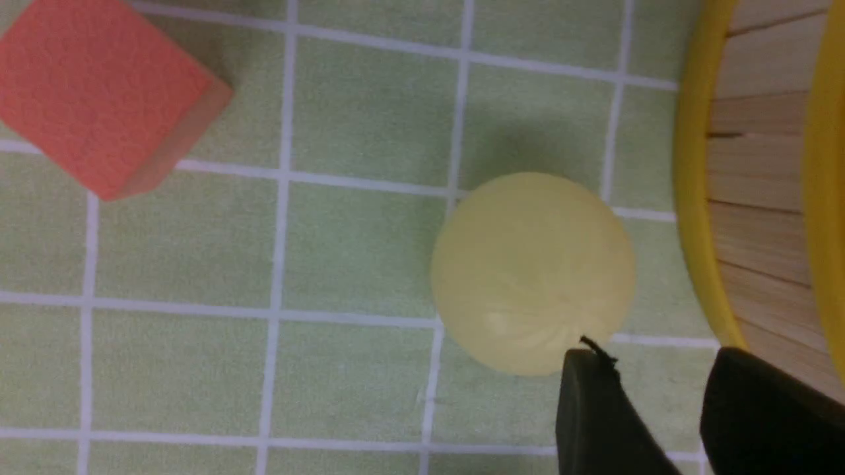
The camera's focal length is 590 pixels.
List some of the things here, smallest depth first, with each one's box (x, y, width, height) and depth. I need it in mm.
1. red block: [0, 0, 232, 200], 124 mm
2. pale yellow round object: [431, 173, 205, 202], 151 mm
3. yellow wooden basket: [674, 0, 171, 402], 156 mm

